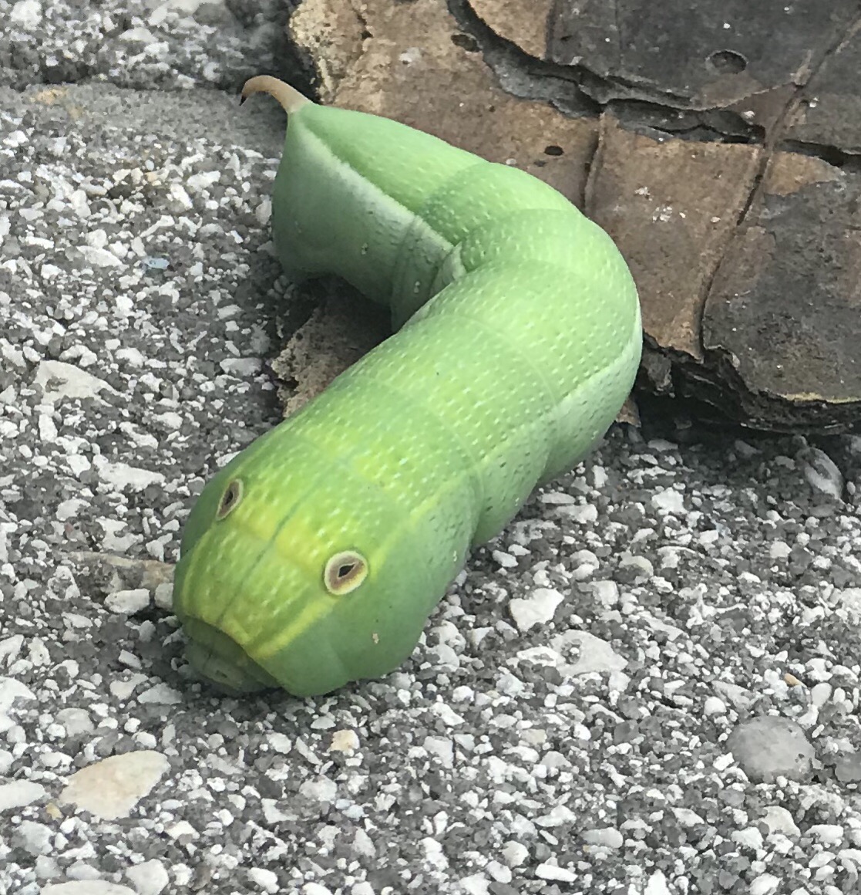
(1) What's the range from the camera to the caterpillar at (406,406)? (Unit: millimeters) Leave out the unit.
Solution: 131
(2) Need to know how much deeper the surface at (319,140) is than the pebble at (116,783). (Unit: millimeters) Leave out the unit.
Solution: 37
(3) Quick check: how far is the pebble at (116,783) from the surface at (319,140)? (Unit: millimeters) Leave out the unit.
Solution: 61
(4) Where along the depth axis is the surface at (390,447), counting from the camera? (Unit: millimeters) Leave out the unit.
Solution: 128
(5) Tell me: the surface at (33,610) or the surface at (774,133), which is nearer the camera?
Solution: surface at (33,610)
